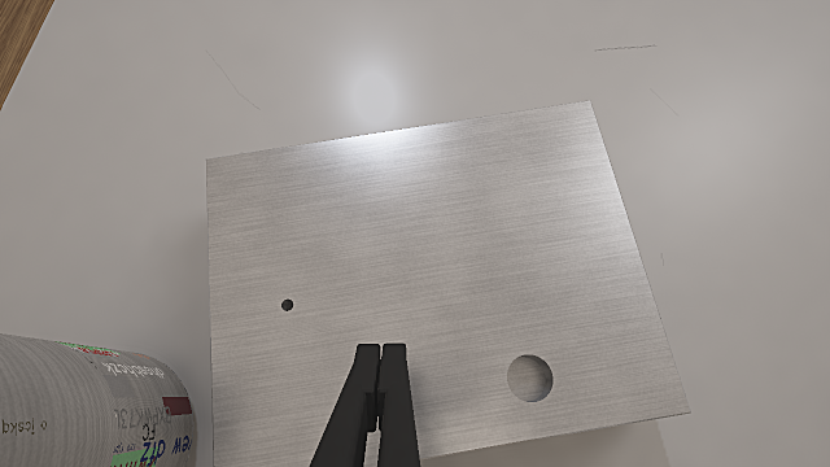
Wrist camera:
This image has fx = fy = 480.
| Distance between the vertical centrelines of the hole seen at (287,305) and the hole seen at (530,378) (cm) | 9 |
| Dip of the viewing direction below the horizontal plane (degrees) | 72 |
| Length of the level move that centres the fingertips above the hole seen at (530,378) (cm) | 5 |
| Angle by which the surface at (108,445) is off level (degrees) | 90 |
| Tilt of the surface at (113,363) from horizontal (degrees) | 90 |
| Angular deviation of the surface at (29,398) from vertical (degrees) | 0 |
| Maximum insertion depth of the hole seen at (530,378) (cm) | 1 |
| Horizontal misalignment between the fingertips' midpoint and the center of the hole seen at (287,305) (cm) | 4 |
